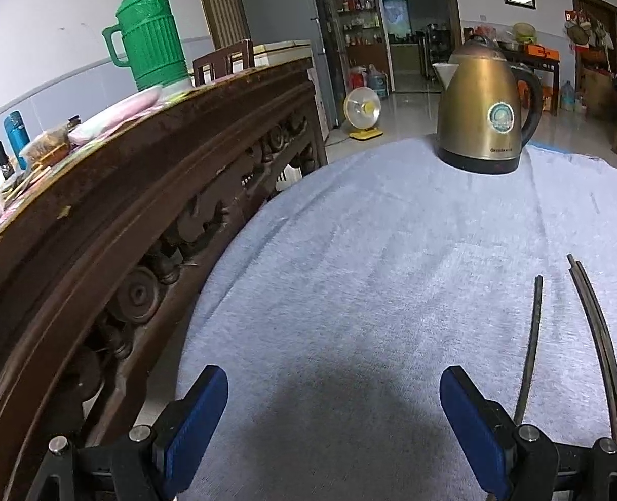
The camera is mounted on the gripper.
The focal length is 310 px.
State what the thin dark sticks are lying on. The thin dark sticks are lying on the greyish-blue cloth.
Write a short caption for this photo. Gripper over a cloth-covered table with a kettle
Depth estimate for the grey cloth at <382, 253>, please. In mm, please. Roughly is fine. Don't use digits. three hundred thirty-five millimetres
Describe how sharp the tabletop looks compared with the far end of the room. The tabletop is fairly clear, while the far end of the room looks softer and less detailed.
